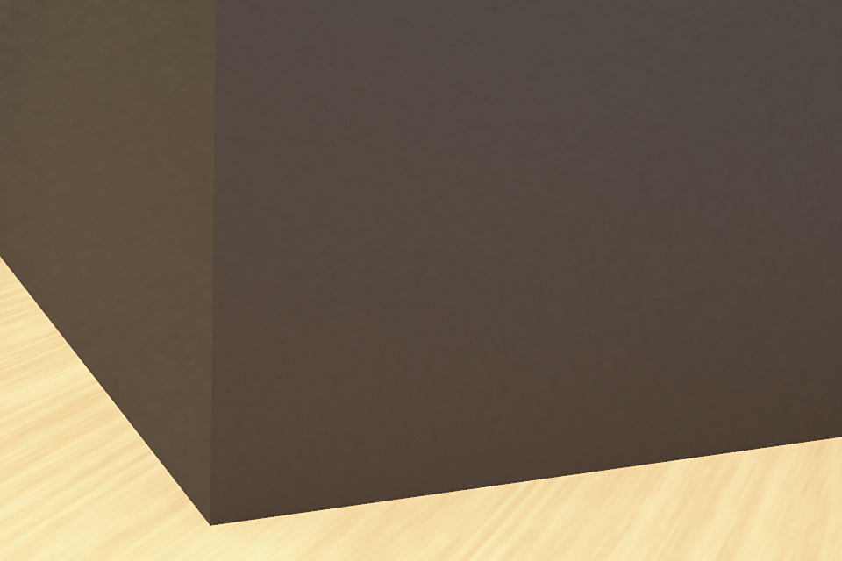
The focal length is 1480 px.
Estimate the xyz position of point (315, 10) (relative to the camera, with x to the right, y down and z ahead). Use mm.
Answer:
(-16, -42, 229)

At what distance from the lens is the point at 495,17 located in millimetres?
243

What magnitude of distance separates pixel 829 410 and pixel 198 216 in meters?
0.136

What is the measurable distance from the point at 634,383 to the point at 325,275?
0.067m

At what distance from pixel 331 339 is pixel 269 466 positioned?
0.077 feet

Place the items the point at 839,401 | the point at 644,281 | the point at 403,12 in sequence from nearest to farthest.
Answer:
the point at 403,12, the point at 644,281, the point at 839,401

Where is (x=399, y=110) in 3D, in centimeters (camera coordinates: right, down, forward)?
(-0.3, -2.7, 23.9)

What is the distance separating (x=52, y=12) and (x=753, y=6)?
0.513 feet

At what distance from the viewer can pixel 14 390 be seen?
304 millimetres

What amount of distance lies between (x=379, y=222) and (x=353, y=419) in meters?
0.034

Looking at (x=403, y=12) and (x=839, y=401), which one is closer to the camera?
(x=403, y=12)

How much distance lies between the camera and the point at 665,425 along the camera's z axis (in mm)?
279

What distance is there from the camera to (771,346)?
11.22 inches

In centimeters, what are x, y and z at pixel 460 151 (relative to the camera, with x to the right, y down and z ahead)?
(0.7, -2.2, 24.6)

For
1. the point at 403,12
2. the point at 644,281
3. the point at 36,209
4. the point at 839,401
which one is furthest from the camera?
the point at 36,209

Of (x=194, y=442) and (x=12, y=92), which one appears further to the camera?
(x=12, y=92)

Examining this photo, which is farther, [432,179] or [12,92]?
[12,92]

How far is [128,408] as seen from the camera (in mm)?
289

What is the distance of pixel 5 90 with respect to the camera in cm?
38.9

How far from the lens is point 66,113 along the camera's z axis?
32.3cm

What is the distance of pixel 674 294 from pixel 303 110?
82mm

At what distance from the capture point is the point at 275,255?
0.236 m

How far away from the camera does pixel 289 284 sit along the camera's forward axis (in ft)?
0.783
